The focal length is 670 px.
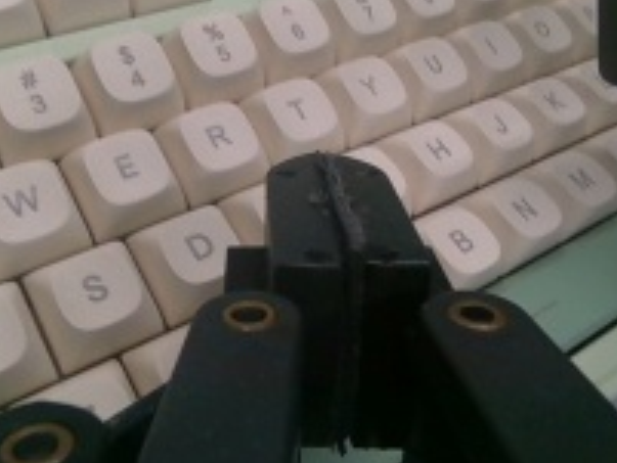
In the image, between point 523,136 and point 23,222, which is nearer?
point 23,222

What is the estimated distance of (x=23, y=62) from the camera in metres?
0.12

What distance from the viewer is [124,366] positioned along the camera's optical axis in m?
0.10

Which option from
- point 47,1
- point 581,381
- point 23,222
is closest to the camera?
point 581,381

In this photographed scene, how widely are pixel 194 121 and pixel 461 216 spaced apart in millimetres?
55

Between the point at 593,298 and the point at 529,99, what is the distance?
49 mm

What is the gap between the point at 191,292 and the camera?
0.359 ft

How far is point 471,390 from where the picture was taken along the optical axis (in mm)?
62

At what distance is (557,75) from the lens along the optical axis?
167mm

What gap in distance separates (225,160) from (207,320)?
5.7 centimetres

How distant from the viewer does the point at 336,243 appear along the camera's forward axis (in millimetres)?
81

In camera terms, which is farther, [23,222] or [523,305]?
[523,305]

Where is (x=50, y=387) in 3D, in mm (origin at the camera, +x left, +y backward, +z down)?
(39, -98, 23)

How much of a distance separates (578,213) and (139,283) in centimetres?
9.2

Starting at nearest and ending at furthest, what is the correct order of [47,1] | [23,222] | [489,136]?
[23,222] < [47,1] < [489,136]

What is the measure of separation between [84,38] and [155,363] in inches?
2.72

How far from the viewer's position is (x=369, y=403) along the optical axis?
0.264 feet

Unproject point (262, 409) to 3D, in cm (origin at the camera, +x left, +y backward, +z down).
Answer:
(0.4, -5.9, 1.6)

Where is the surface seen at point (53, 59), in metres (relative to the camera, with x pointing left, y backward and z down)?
(0.047, -0.117, -0.031)

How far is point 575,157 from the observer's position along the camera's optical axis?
0.500 ft

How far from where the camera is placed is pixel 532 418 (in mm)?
59
